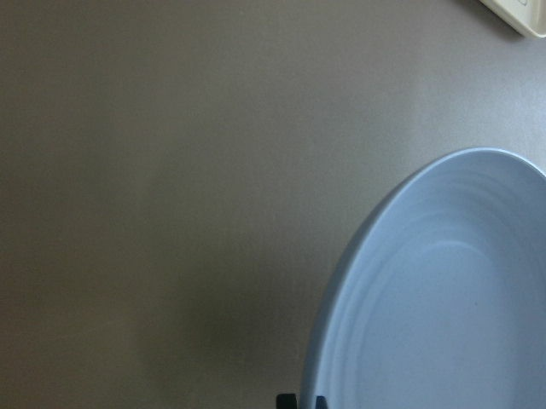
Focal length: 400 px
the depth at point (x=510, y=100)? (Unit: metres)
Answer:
0.364
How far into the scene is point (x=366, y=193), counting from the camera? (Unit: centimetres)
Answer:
27.2
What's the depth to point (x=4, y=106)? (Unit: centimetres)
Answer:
17.4
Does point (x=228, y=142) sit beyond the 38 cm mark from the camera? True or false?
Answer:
False
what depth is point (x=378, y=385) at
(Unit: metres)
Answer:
0.189
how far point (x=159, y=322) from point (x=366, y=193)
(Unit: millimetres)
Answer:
156
